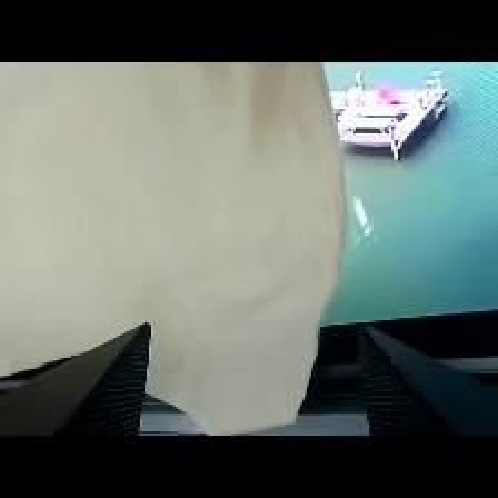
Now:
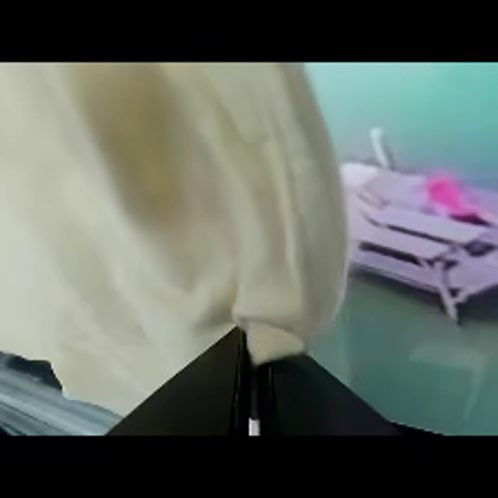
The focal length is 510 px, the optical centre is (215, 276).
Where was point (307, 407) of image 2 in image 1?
on the gripper
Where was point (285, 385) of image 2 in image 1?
on the gripper
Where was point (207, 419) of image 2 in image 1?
on the gripper
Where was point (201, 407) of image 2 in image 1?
on the gripper
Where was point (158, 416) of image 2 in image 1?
on the gripper
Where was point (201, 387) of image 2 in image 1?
on the gripper
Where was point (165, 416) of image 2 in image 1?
on the gripper
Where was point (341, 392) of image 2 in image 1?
on the gripper
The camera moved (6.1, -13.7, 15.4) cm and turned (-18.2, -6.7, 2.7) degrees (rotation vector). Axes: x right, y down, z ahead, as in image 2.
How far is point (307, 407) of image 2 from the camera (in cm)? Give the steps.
In image 1: it moves with the camera, so can't triangulate
Estimated depth ≈ 11.4 cm
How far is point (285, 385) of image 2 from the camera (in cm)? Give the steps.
In image 1: it moves with the camera, so can't triangulate
Estimated depth ≈ 12.8 cm
